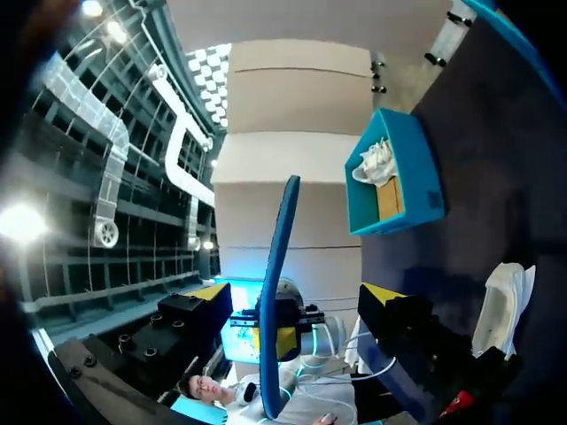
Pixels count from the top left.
| the point at [192, 153] distance from viewpoint | 19.1ft |
| the point at [362, 161] distance from viewpoint | 2.1ft |
| the point at [205, 119] distance from viewpoint | 17.5ft |
| the point at [235, 121] distance from viewpoint | 6.2ft |
